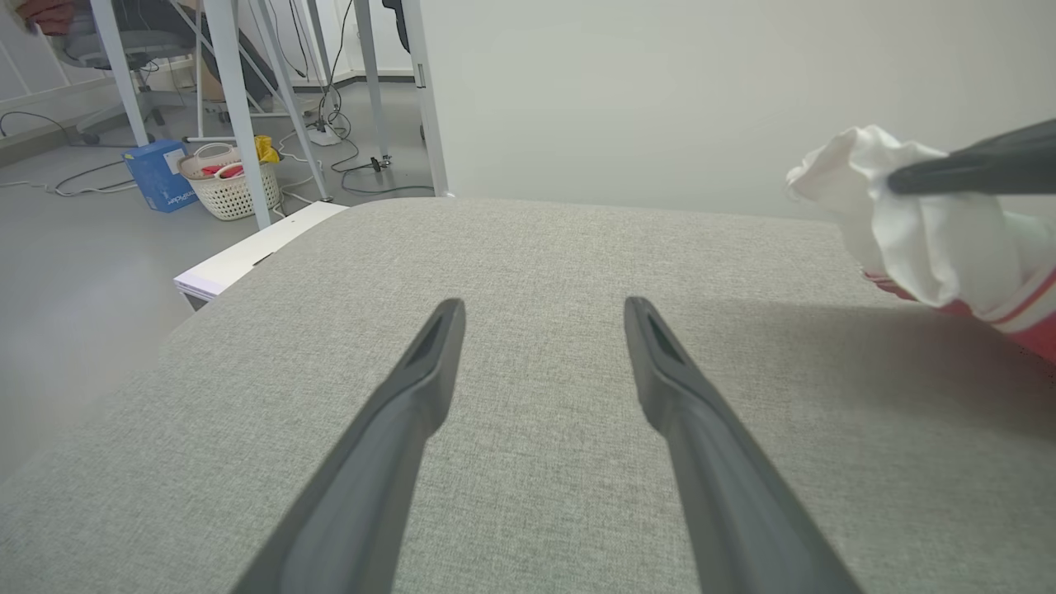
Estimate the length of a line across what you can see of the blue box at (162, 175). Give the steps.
True size ≈ 20.8 cm
Opposite edges: (151, 143), (174, 208)
Apparent size = sqrt((174 - 151)^2 + (208 - 143)^2) = 69 px
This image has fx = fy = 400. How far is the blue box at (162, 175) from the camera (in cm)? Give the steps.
Distance from the camera = focal length * true size / apparent size = 400 * 20.8 / 69 = 120.6 cm
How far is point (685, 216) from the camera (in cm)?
39.6
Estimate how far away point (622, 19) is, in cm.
50.5
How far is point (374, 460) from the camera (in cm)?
6.3
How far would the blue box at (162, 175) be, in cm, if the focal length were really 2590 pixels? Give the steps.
Distance from the camera = focal length * true size / apparent size = 2590 * 20.8 / 69 = 780.8 cm
